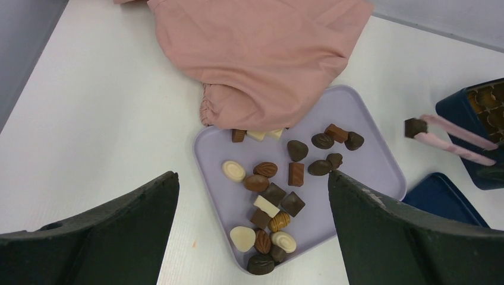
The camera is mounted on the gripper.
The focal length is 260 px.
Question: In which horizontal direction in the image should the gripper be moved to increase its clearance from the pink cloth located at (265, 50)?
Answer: left

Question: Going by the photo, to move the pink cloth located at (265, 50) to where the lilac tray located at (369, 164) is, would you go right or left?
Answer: right

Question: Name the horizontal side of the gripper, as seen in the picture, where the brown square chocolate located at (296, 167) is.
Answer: right

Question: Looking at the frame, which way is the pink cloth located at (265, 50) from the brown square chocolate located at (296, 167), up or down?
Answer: up

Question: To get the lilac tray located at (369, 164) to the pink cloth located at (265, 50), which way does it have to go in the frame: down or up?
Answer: up

